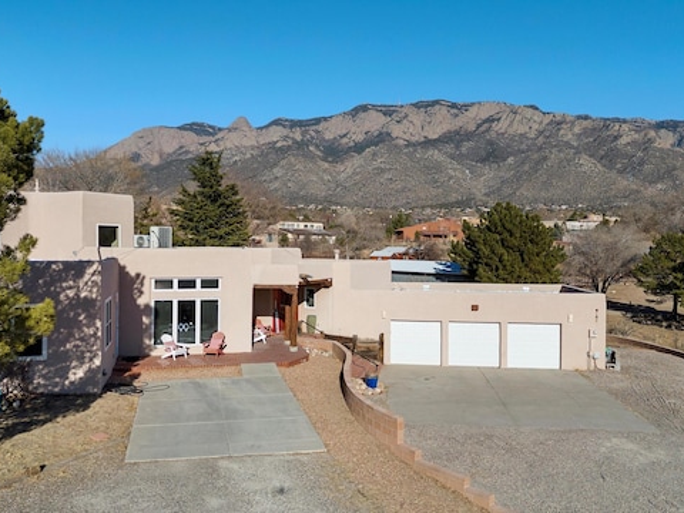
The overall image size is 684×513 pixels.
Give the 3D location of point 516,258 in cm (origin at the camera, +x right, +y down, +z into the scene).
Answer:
(982, 12, 3237)

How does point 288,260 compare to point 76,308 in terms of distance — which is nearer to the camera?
point 76,308

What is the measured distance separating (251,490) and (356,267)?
1414 cm

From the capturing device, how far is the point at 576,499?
973 centimetres

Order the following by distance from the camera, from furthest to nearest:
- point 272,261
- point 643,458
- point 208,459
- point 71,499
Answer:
point 272,261
point 643,458
point 208,459
point 71,499

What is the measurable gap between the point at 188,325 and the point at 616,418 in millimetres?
11683

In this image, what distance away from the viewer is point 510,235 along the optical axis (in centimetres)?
3327

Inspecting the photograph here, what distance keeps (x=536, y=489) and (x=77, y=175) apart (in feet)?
148

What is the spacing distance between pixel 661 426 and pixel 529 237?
20.1 meters

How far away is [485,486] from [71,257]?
14125 mm

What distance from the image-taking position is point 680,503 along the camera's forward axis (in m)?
9.68

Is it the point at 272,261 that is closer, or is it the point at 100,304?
the point at 100,304

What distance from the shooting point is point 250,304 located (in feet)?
55.9

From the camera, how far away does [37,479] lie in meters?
8.60

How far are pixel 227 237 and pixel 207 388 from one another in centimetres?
2858

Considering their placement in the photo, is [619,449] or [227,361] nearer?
[619,449]

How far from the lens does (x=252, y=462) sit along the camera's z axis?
9.76m

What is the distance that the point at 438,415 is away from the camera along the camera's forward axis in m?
14.2

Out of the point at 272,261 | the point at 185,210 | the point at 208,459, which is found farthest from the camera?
the point at 185,210

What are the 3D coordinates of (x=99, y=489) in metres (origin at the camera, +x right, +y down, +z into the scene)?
(-3.56, 3.41, 8.47)

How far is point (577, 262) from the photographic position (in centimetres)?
4471

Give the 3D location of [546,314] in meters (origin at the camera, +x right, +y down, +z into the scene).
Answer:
(6.98, 1.97, 19.64)

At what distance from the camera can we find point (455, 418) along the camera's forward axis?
14003mm
